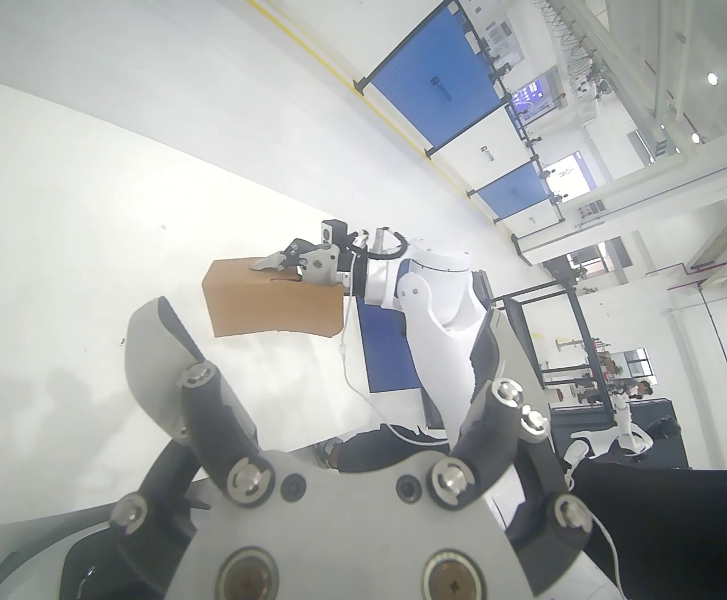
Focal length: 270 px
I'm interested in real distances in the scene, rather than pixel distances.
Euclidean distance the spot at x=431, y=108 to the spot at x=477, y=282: 10 ft
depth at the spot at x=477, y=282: 4 ft
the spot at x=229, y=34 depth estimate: 6 ft
